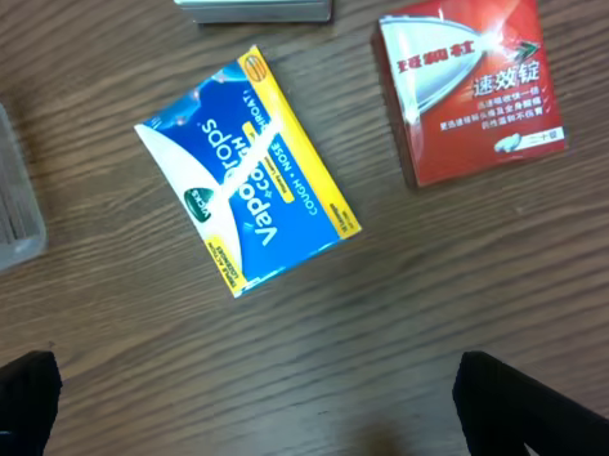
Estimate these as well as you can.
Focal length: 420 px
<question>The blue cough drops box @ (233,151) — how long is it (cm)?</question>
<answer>11 centimeters</answer>
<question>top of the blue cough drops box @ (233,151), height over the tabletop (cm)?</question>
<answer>3 centimeters</answer>
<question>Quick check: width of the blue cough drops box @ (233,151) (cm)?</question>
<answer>8 centimeters</answer>
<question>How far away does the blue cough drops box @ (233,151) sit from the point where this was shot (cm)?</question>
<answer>22 centimeters</answer>
